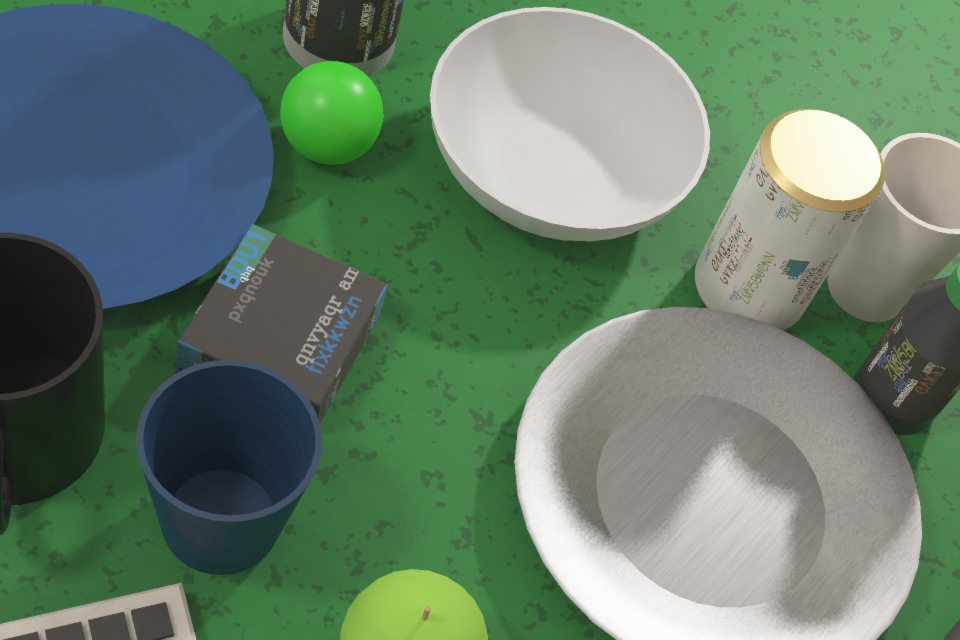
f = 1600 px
Input: Tell me the distance from the viewpoint to the cup at (x=898, y=237).
Output: 0.840 metres
Input: Can you estimate how far the box at (x=285, y=315) is from the plate at (x=716, y=484)?
Output: 0.238 metres
Input: Which is closer to the camera if you compare the point at (x=955, y=131) and the plate at (x=716, y=484)?
Output: the plate at (x=716, y=484)
Input: What distance is the box at (x=285, y=315) from the camera at?
Output: 0.807 metres
Input: Guess how far the can at (x=789, y=217) is from the lens.
Output: 0.804 metres
Input: From the camera, how far is the point at (x=738, y=140)?
Output: 0.969 metres
Input: the depth at the point at (x=618, y=99)?
Output: 0.947 metres
Input: Please report the distance between the lens and the point at (x=13, y=623).
Output: 0.710 metres
